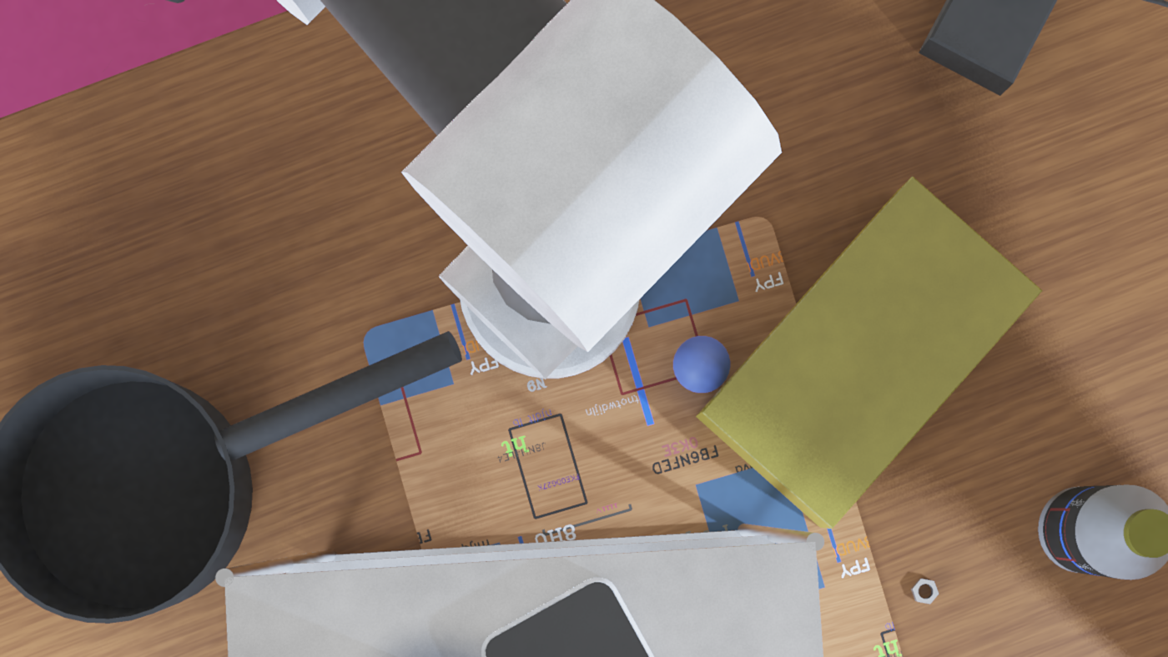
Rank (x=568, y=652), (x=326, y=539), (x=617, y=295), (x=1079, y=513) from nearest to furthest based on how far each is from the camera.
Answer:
(x=617, y=295), (x=568, y=652), (x=1079, y=513), (x=326, y=539)

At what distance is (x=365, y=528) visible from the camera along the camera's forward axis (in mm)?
1482

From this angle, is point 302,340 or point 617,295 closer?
point 617,295

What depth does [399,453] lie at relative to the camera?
1.48 m

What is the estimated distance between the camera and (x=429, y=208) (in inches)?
59.07

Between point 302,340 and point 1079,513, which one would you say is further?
point 302,340

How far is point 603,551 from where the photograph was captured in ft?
4.11

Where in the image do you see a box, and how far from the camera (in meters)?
(868, 353), 1.419 meters

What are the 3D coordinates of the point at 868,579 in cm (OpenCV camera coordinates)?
(19.9, 17.6, 147.8)

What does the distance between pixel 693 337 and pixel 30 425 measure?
1.514 ft

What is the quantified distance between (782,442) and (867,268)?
0.13m

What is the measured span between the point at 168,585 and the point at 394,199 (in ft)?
1.03

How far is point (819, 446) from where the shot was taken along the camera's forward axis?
1414 millimetres

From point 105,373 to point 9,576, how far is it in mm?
148

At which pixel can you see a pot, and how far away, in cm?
(148, 481), 148.0 cm

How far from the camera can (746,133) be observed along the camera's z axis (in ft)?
2.48

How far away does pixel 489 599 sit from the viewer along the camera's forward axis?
40.71 inches

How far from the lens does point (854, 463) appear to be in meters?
1.41

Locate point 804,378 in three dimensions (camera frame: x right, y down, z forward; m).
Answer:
(0.148, 0.034, 1.418)
